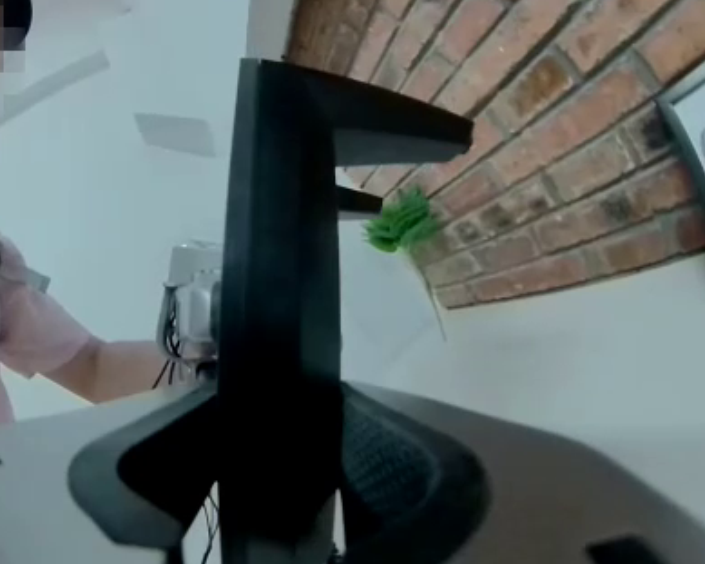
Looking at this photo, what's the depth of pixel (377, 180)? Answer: About 23.0 in
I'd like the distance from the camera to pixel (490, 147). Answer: About 14.6 in
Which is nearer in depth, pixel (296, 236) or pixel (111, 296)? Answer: Pixel (296, 236)
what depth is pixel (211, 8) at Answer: About 12.7 in
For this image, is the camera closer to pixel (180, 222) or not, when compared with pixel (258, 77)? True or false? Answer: False
